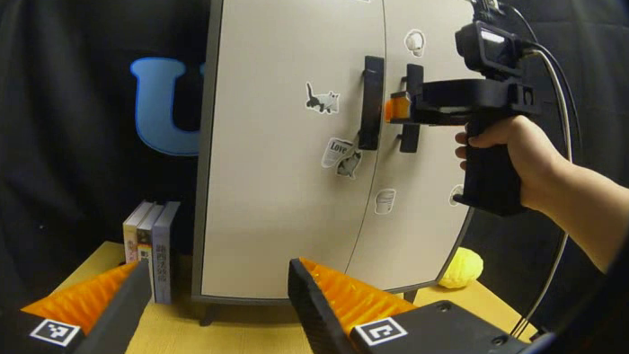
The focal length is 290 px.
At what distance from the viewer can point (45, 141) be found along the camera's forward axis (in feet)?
1.860

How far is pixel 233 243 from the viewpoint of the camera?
1.468ft

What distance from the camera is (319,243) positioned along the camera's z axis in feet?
1.597

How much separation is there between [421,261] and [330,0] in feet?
1.856

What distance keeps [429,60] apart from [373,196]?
0.895 feet

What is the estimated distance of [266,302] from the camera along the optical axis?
515mm

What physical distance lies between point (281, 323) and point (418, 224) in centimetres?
39.1

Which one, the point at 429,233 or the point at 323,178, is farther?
the point at 429,233

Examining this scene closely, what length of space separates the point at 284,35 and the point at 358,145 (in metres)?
0.214

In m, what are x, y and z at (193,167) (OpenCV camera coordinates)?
(-0.338, -0.025, 0.758)

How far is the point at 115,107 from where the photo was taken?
2.068 feet

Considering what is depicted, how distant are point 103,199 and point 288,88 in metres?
0.714

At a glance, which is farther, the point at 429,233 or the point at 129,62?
the point at 129,62

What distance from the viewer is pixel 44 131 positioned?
0.555 m

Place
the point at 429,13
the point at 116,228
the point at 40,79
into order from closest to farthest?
1. the point at 429,13
2. the point at 40,79
3. the point at 116,228

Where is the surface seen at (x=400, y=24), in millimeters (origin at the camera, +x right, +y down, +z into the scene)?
(164, -266, 403)

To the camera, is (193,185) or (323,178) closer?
(323,178)

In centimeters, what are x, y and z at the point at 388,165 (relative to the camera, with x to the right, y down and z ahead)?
(12.3, -1.7, 46.5)

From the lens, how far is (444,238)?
556 millimetres

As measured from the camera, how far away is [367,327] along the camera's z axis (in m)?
0.090

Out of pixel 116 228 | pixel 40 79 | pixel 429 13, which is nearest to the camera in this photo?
pixel 429 13

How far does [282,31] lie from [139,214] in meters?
0.507

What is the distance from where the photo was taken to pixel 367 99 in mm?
388
